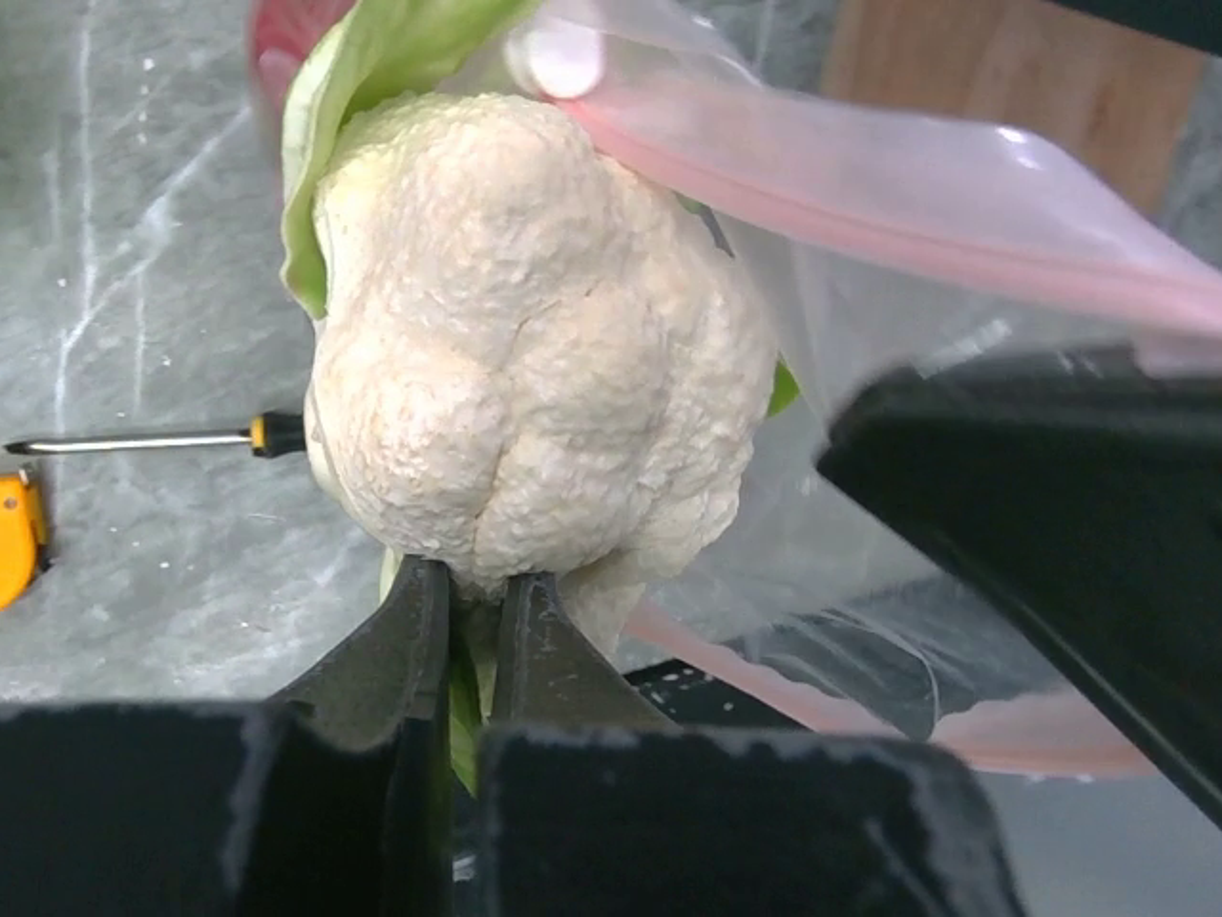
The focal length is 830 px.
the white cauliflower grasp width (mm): 77
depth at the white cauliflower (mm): 115
